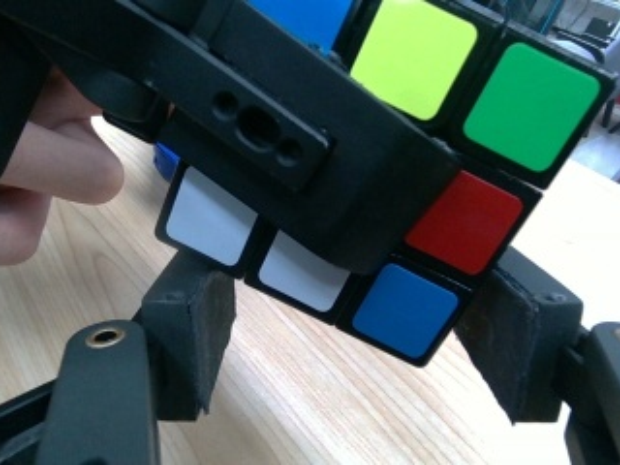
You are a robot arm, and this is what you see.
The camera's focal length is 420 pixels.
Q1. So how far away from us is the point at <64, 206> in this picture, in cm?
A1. around 22 centimetres

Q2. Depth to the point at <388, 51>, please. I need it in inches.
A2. around 3 inches

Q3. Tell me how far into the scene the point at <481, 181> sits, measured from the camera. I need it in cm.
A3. around 7 centimetres

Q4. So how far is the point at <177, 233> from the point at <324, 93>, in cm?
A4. around 6 centimetres

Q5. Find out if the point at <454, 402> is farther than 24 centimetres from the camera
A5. no

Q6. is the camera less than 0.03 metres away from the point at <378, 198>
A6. no

